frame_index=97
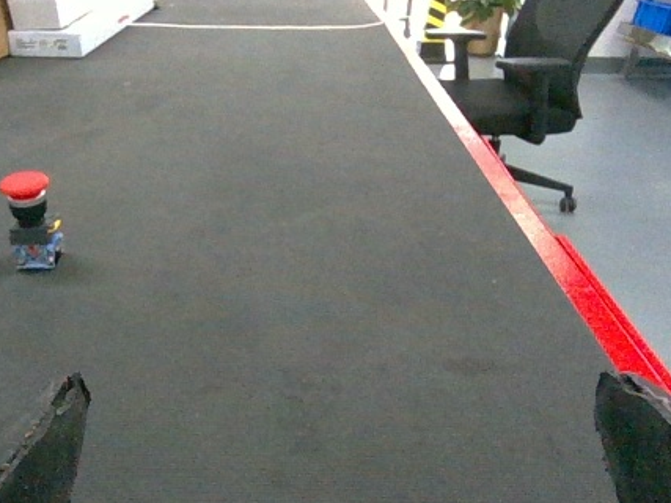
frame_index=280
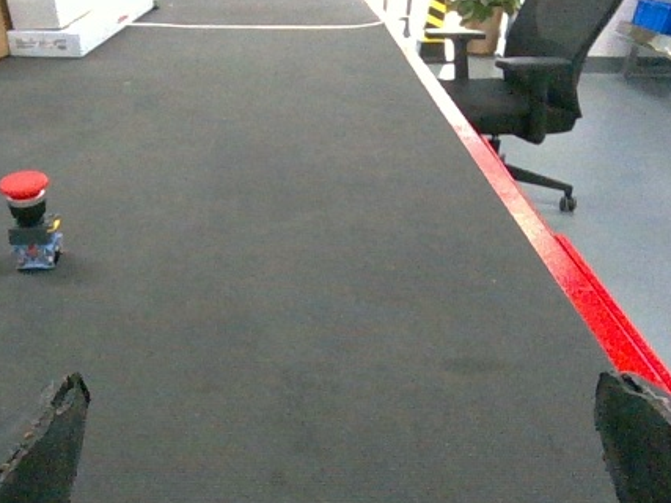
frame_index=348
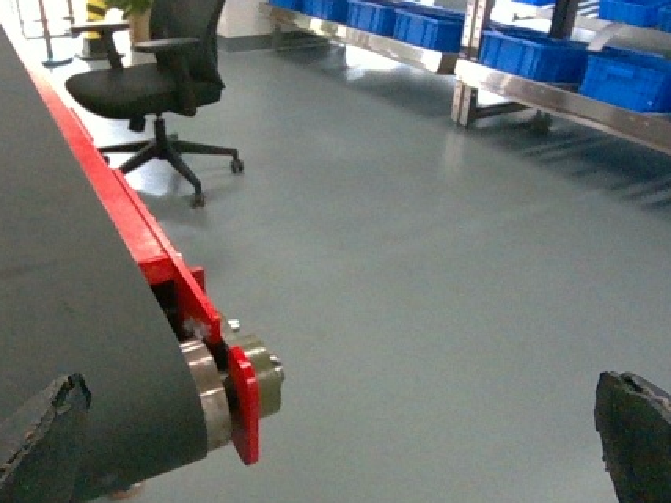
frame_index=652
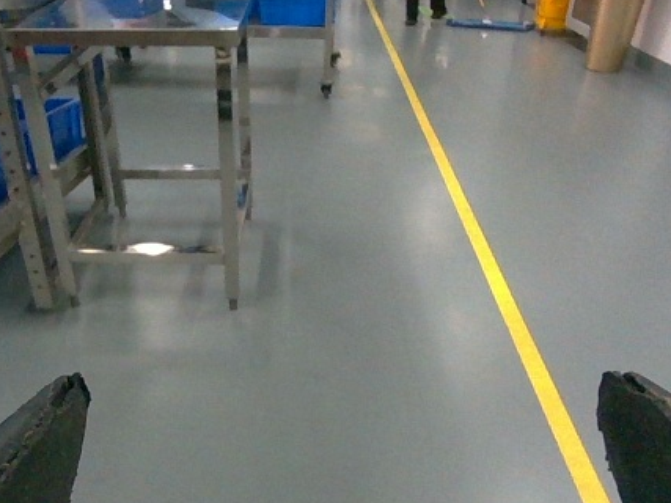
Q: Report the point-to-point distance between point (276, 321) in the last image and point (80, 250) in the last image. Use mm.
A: 579 millimeters.
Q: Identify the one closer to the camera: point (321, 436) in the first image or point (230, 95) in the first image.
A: Point (321, 436) in the first image.
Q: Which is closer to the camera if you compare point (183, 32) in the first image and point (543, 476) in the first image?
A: Point (543, 476) in the first image.
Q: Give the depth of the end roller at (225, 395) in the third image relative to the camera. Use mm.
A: 449 millimeters.
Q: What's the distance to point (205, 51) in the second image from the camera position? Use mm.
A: 1204 millimeters.
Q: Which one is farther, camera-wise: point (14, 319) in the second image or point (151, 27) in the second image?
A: Point (151, 27) in the second image.
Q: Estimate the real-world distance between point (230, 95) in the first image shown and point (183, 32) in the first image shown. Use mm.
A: 477 millimeters.
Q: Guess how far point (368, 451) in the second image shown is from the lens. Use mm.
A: 374 millimeters.
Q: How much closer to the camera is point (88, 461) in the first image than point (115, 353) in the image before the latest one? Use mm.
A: 91 millimeters.
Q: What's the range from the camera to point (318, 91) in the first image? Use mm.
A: 1010 millimeters.
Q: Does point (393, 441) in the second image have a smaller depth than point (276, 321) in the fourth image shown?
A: Yes.
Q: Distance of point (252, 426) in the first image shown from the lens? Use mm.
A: 384 millimeters.
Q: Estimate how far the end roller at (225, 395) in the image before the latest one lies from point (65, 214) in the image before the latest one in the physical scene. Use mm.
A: 297 millimeters.
